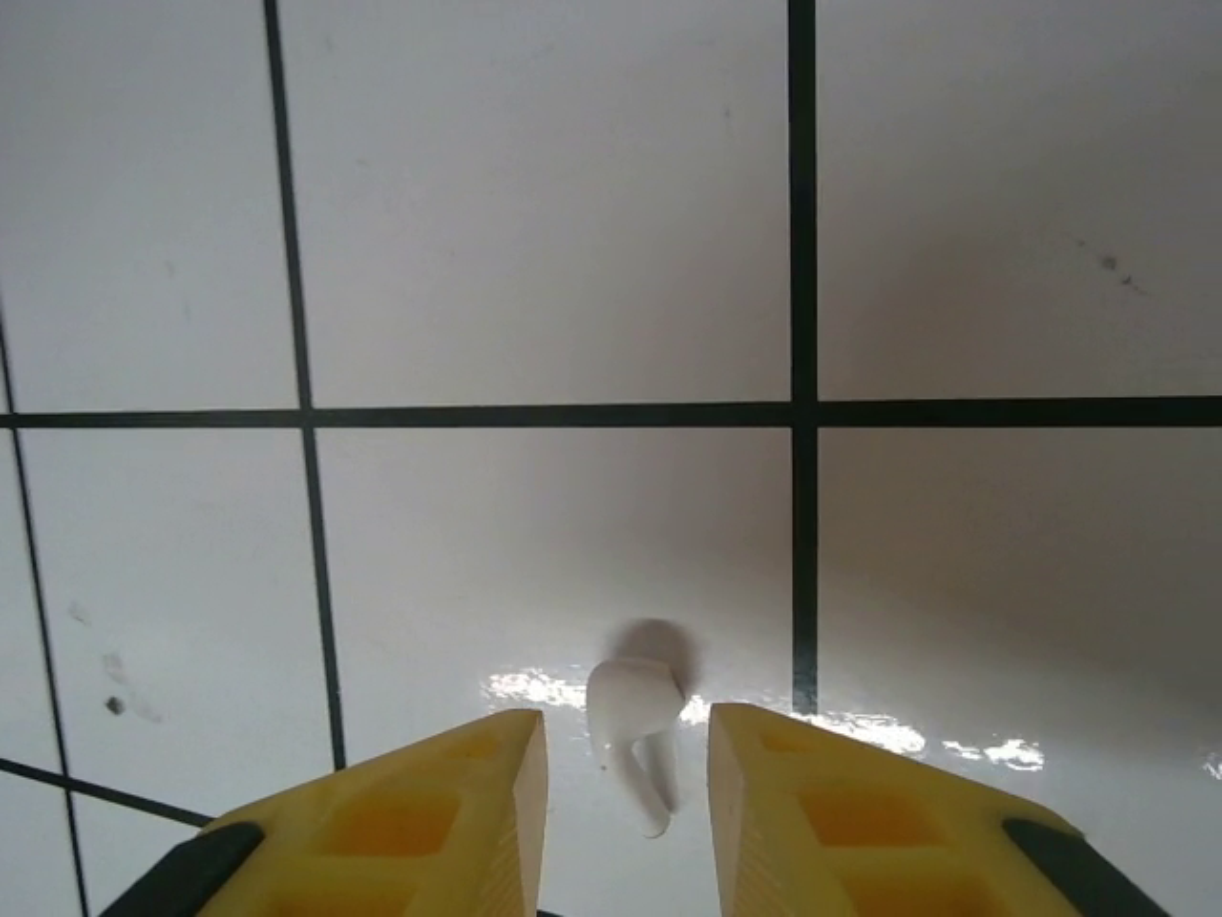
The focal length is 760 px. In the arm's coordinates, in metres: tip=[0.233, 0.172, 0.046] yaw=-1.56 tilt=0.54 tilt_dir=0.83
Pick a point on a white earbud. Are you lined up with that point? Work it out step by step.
White earbud: pixel (631, 715)
Going straight down, the gripper lands at: (713, 648)
Offset right in the image: about -0.013 m
Offset up in the image: about -0.013 m
Image right, in the arm's axes = (cos(yaw), sin(yaw)) = (cos(-1.56), sin(-1.56)) = (0.011, -1.000)
Image up, in the arm's axes = (-sin(yaw), cos(yaw)) = (1.000, 0.011)
Move = offset right * image right + offset up * image up = -0.013 * (0.011, -1.000) + (-0.013) * (1.000, 0.011) = (-0.013, 0.013) m
Goal = tip + move = (0.233, 0.172) + (-0.013, 0.013) = (0.220, 0.185) m
Distance to move = sqrt((-0.013)^2 + 0.013^2) = 0.018 m
Lined up (within 0.02 m)? 0.018 < 0.02, so yes
